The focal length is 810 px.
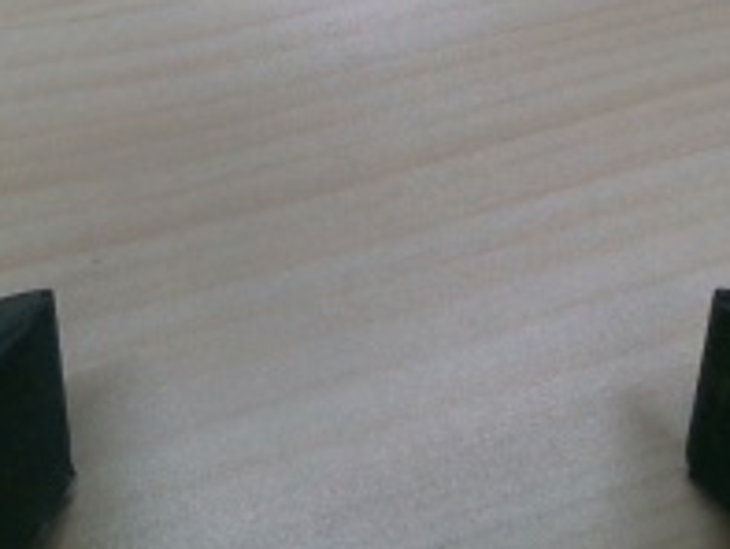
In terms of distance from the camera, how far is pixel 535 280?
117 millimetres

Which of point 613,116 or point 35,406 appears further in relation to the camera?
point 613,116

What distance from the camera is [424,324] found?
0.112 meters

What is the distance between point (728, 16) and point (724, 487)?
8.8 centimetres

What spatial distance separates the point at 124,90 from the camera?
0.424ft

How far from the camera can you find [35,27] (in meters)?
0.135

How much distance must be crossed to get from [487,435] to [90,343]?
0.177 ft

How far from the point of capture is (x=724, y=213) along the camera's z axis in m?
0.125

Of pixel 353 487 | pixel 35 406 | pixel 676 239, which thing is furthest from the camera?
pixel 676 239

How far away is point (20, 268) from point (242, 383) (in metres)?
0.037

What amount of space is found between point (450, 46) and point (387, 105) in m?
0.018

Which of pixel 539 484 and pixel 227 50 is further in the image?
pixel 227 50

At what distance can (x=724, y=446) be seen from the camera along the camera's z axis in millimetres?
90

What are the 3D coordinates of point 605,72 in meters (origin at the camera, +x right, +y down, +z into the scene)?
(0.040, -0.034, 0.138)

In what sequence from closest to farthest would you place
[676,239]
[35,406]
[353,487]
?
1. [35,406]
2. [353,487]
3. [676,239]

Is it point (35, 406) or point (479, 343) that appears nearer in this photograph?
point (35, 406)

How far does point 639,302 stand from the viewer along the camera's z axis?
116mm

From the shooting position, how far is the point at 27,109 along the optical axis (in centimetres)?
12.6

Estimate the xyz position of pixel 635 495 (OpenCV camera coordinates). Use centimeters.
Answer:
(3.3, 2.7, 10.2)

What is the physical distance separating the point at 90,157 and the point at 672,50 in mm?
99

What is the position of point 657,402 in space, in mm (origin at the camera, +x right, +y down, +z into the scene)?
(38, 17, 109)

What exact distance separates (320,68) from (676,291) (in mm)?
65

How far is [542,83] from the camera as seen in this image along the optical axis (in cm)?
13.6
